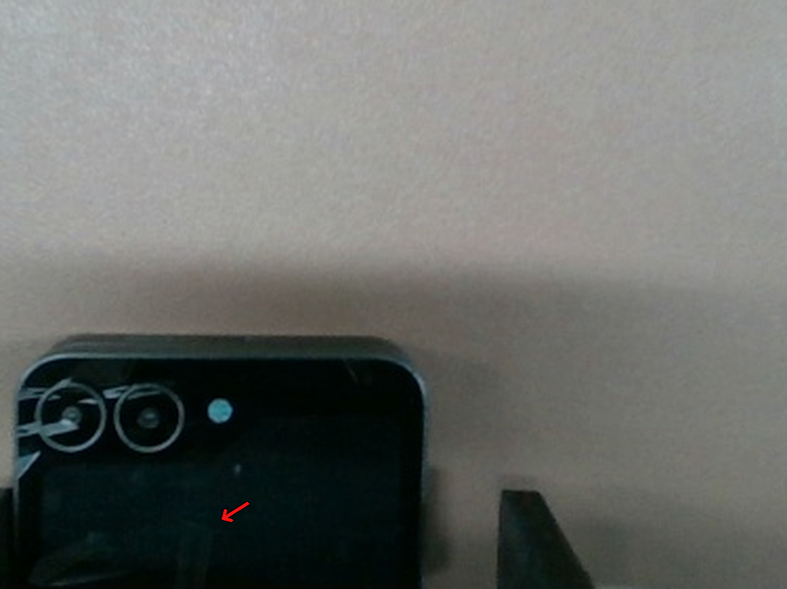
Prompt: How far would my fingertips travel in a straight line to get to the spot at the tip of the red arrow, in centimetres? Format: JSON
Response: {"estimate_cm": 3.0}

